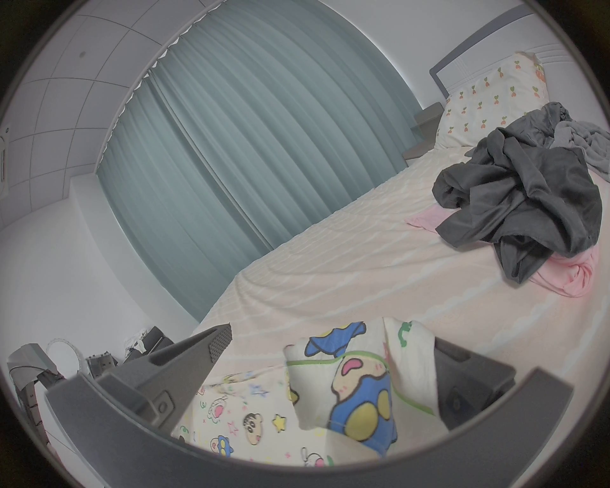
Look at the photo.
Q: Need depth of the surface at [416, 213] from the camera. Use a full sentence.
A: In camera coordinates, the surface at [416, 213] has a depth of 0.392 m.
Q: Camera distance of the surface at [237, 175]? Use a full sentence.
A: The surface at [237, 175] has a depth from the camera of 1.185 m.
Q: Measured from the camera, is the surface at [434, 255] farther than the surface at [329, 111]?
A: no
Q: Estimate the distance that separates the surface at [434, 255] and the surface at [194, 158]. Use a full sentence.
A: distance from the surface at [434, 255] to the surface at [194, 158] is roughly 1.656 m
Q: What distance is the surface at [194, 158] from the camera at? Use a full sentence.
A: The distance from the camera to the surface at [194, 158] is 1.143 m.
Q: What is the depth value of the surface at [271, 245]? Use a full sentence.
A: The z-distance from the camera to the surface at [271, 245] is 1.380 m.
